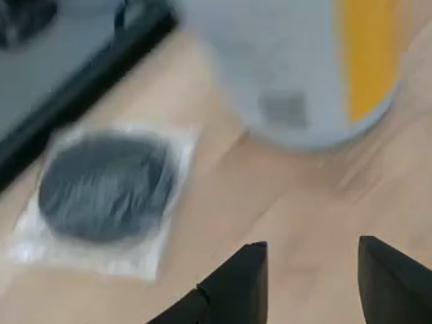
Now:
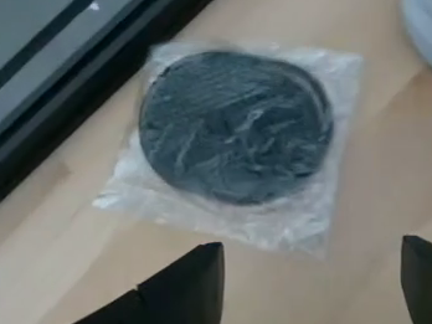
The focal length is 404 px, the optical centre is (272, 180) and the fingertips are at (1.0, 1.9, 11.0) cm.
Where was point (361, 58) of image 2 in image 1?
[199, 130]
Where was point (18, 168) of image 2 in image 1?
out of view
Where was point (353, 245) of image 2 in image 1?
[178, 266]
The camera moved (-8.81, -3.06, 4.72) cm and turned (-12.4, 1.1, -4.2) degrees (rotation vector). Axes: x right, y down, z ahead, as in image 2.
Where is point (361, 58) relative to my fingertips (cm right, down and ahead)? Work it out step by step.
Match in image 1: (199, 130)
Lens distortion: small
With the camera's turn undone = (199, 130) rotated by (12.4, -1.1, 4.2) degrees = (194, 31)
Parallax in x = 194 − 361 = -167 px
Pixels from centre = 194 − 272 = -78 px
Depth = (focal length × move right − pixels from centre × move ahead) ÷ parallax = (404 × (-8.81) − (-78) × 4.72) ÷ (-167) = (-3559.24 − (-368.16)) ÷ (-167) = -3191.08 ÷ (-167) = 19.1 cm
Right of the camera = (x − centre x) × depth ÷ focal length = (361 − 272) × 19.1 ÷ 404 = 4.2 cm
Down from the camera = (y − centre y) × depth ÷ focal length = (58 − 180) × 19.1 ÷ 404 = -5.8 cm
Offset = (right, down, depth) − fingertips = (4.2, -5.8, 19.1) − (1.0, 1.9, 11.0) = (3.2, -7.7, 8.1) cm
Between the fingers? no
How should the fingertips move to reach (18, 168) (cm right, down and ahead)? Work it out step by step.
Match in image 1: out of view, so can't triangulate
Depth ≈ 20.4 cm
Right of the camera ≈ -13.0 cm
Down from the camera ≈ -0.6 cm
Offset = (right, down, depth) − fingertips = (-13.0, -0.6, 20.4) − (1.0, 1.9, 11.0) = (-14.0, -2.5, 9.4) cm
Between the fingers? no
